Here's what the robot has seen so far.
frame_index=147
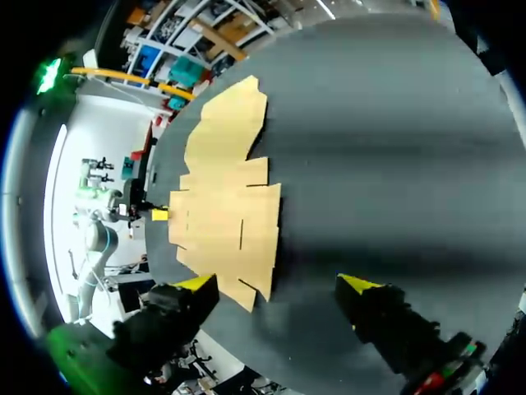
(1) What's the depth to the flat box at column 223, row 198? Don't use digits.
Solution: Twenty-eight centimetres
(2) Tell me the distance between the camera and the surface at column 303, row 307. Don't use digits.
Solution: Nineteen centimetres
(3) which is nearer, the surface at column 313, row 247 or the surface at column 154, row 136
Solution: The surface at column 313, row 247
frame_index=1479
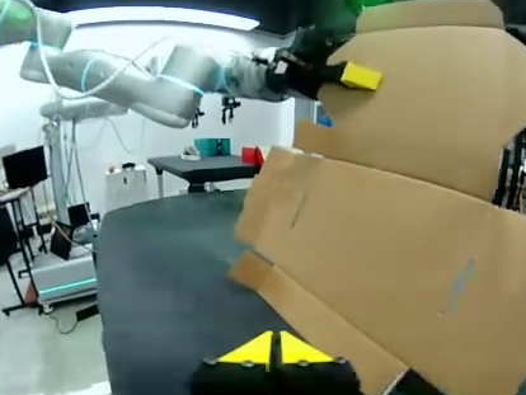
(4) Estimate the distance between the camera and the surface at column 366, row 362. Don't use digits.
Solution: Eighteen centimetres
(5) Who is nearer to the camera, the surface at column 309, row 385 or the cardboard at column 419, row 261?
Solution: The surface at column 309, row 385
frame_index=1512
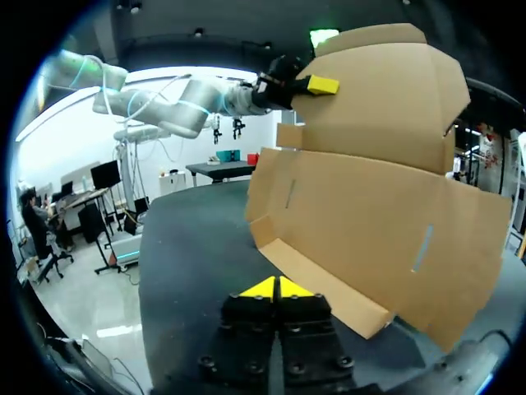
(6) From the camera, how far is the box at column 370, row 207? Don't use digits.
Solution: Fifteen centimetres
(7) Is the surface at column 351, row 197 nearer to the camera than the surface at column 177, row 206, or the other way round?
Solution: The surface at column 351, row 197
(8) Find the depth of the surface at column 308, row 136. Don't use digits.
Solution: Twenty-three centimetres
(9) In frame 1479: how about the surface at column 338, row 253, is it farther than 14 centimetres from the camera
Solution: Yep
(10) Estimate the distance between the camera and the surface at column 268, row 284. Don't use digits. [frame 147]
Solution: Twenty-two centimetres
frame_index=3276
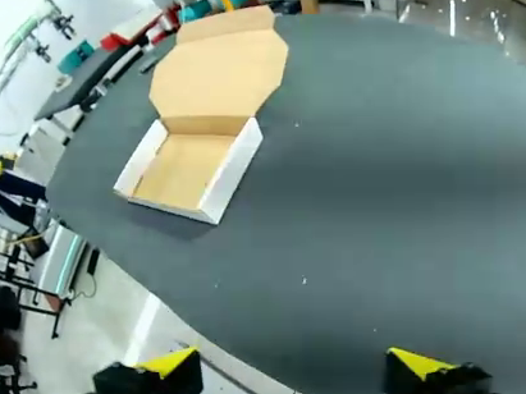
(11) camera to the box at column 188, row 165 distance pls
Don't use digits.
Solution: Forty centimetres
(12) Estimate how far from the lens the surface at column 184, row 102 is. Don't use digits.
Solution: Forty centimetres
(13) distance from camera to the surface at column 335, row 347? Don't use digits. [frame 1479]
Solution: Twenty centimetres
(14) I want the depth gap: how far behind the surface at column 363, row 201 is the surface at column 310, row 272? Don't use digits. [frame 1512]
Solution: Four centimetres
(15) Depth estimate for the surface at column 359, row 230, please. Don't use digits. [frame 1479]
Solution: Twenty-four centimetres
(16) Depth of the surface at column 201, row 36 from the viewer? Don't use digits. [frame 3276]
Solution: Thirty-eight centimetres
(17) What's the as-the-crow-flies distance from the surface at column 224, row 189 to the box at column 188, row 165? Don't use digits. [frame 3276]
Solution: Eleven centimetres
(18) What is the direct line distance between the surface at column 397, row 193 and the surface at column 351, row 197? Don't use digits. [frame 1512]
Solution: Five centimetres
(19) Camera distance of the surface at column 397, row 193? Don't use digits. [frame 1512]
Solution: Thirteen centimetres
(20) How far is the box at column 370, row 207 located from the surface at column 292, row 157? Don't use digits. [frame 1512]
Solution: Fourteen centimetres
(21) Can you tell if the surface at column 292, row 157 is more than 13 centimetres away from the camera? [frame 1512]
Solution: Yep
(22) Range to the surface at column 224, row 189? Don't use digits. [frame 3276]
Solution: Thirty-three centimetres
